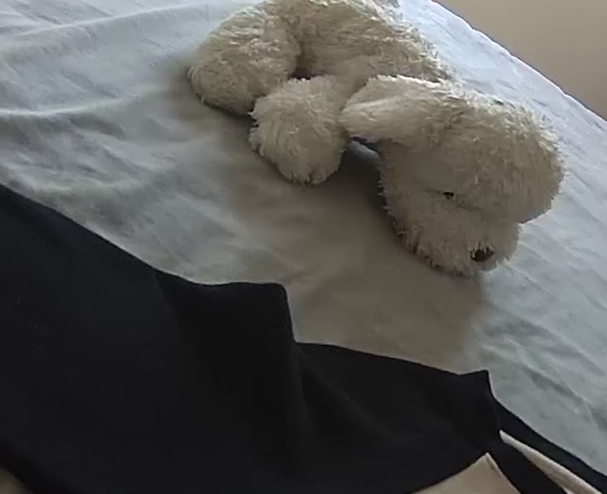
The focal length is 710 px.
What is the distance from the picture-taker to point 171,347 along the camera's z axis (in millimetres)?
286

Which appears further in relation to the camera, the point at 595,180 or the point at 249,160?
the point at 595,180

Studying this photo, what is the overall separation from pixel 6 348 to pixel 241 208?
0.184 metres

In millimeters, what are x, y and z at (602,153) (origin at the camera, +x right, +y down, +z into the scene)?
(474, -160, 1060)

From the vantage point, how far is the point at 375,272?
1.379 feet

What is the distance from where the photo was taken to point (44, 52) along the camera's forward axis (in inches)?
16.56

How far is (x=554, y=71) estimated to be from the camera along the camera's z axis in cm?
222.8

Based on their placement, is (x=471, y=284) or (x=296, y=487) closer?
(x=296, y=487)

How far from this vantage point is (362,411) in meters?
0.304

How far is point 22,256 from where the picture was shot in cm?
28.0

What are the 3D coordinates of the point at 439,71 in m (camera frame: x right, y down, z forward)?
(0.096, -0.127, 0.494)

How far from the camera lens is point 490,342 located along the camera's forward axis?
427 mm

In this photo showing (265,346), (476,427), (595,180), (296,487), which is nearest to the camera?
(296,487)

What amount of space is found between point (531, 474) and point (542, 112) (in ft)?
2.760

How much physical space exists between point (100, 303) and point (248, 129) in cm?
22.5

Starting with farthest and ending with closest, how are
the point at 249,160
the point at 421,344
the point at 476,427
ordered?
the point at 249,160, the point at 421,344, the point at 476,427

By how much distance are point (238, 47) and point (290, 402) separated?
0.289m

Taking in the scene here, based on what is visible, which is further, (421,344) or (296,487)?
(421,344)

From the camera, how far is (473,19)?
2258 millimetres

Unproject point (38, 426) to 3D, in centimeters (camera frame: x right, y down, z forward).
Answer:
(-8.9, 5.7, 22.0)

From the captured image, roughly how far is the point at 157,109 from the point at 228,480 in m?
0.269

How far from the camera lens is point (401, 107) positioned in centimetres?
42.8

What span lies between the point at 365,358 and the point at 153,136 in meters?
0.184
